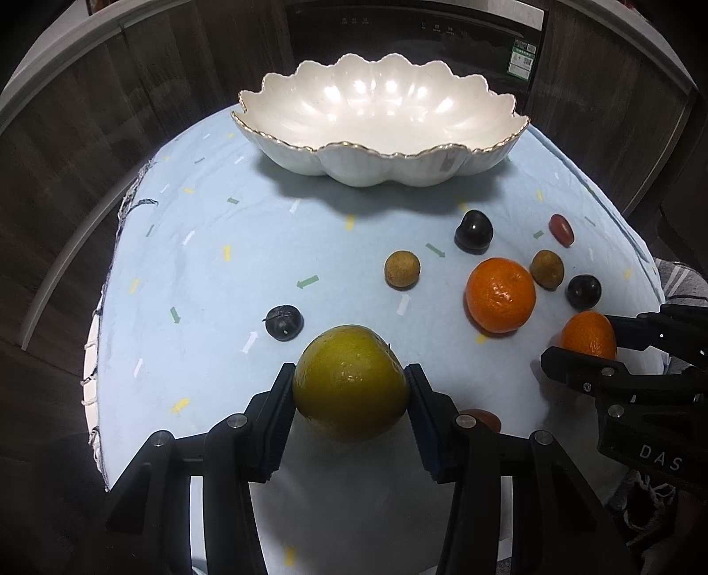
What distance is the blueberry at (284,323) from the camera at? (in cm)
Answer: 15.1 cm
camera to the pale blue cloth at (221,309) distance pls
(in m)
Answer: 0.167 m
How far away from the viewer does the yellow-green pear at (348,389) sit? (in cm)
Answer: 8.9 cm
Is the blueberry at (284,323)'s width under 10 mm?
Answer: no
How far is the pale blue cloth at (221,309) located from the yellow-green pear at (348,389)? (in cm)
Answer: 11.8 cm
